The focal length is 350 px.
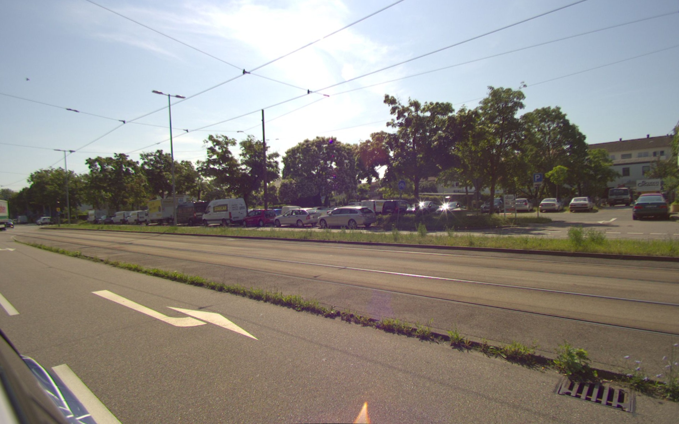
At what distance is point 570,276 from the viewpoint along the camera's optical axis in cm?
680

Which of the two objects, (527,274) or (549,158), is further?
(549,158)

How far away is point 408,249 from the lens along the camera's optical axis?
38.2 ft

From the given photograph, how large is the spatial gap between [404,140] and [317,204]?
39.9m

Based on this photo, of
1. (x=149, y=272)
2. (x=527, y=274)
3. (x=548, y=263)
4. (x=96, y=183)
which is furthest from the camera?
(x=96, y=183)

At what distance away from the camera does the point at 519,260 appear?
28.6ft

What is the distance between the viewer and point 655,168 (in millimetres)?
55234

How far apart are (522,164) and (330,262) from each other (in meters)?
22.0

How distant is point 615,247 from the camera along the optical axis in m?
8.61

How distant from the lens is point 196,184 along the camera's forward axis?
43307 mm

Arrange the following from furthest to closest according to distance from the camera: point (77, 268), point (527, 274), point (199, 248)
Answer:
point (199, 248) > point (77, 268) > point (527, 274)

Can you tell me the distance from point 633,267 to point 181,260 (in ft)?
39.4

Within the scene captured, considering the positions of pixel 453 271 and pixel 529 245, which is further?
pixel 529 245

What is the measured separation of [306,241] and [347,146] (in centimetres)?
5037

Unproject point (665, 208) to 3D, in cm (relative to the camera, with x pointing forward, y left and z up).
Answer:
(1975, -1854, 10)

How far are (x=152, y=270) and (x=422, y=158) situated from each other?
1866 centimetres

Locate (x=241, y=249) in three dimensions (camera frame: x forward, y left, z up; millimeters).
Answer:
(13969, 3684, -1490)

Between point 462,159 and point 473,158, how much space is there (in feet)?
15.6

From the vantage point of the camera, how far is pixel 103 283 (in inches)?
325

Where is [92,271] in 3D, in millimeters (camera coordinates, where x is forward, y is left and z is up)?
(10097, 6912, -1701)

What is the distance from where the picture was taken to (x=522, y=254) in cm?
951

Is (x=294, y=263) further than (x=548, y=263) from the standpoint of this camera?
Yes

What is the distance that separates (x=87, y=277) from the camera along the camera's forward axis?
30.2ft
